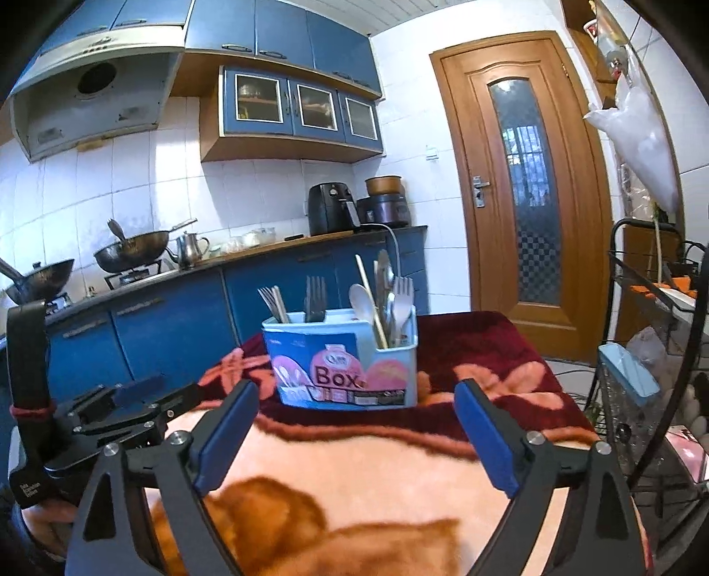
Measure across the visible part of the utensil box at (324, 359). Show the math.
Physical size ≈ 17.9 cm
Opposite edges: (270, 359), (415, 359)
Size in pixels = 415 − 270 = 145 px
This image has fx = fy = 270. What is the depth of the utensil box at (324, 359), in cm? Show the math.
Distance from the camera = focal length × physical size ÷ size in pixels = 270 × 17.9 ÷ 145 = 33.3 cm
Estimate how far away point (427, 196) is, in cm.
152.4
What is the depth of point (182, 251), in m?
1.00
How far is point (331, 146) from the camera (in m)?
1.33
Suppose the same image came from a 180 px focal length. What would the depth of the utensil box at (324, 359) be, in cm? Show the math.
Distance from the camera = focal length × physical size ÷ size in pixels = 180 × 17.9 ÷ 145 = 22.2 cm
